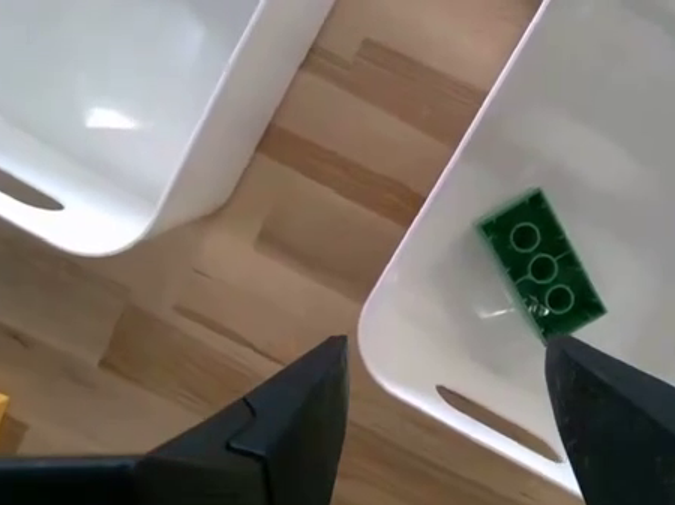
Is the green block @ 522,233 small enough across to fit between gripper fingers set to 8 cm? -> yes
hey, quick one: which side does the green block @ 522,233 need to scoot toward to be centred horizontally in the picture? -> left
